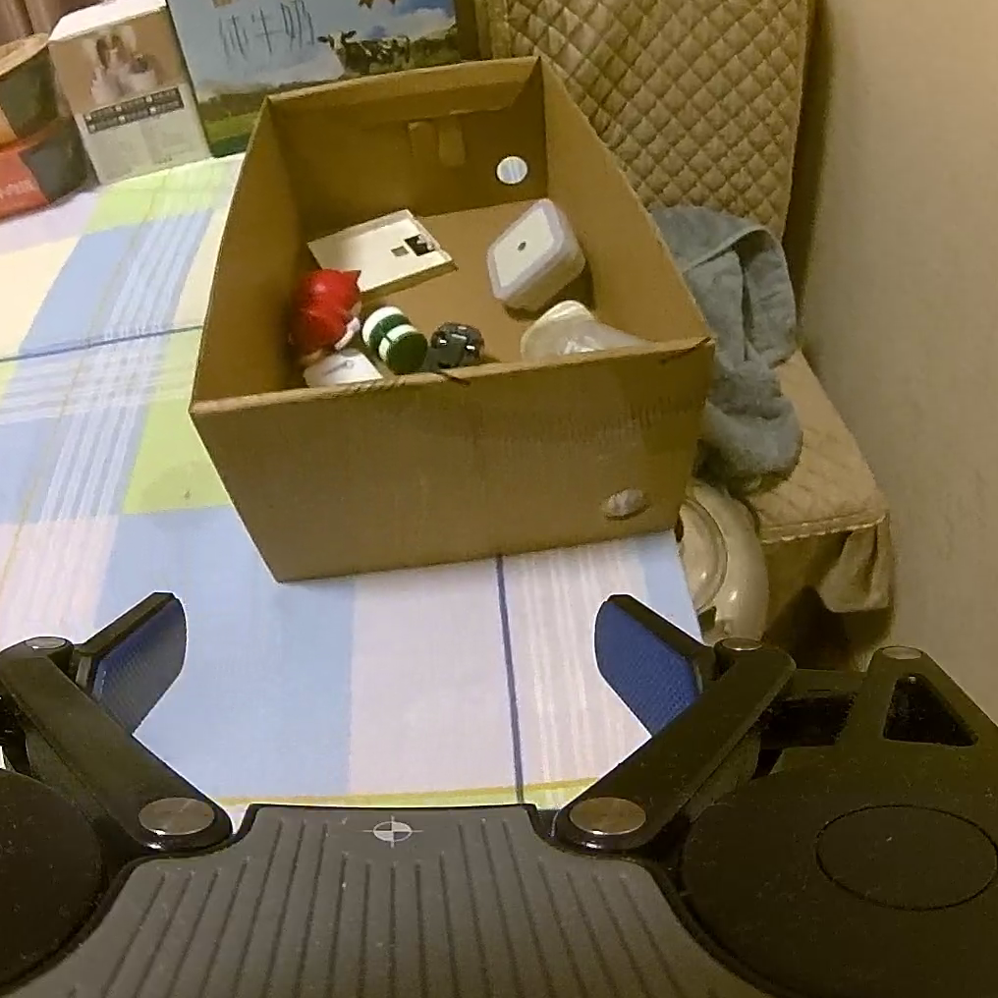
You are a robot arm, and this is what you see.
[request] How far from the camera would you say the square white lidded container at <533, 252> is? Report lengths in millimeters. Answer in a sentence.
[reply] The camera is separated from the square white lidded container at <533, 252> by 461mm.
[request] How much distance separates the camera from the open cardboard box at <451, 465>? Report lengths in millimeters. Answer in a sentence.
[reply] The z-distance from the camera to the open cardboard box at <451, 465> is 310mm.
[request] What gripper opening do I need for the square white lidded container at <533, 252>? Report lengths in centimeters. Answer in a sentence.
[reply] To grasp the square white lidded container at <533, 252>, the gripper must open about 7cm.
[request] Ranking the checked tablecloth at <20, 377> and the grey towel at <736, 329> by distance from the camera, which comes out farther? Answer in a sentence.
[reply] Of the checked tablecloth at <20, 377> and the grey towel at <736, 329>, the one with the larger depth is the grey towel.
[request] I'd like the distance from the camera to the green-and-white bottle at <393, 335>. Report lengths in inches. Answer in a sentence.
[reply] The distance between the lens and the green-and-white bottle at <393, 335> is 18in.
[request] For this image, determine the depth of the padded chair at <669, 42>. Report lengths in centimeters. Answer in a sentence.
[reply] The padded chair at <669, 42> has a depth from the camera of 73cm.
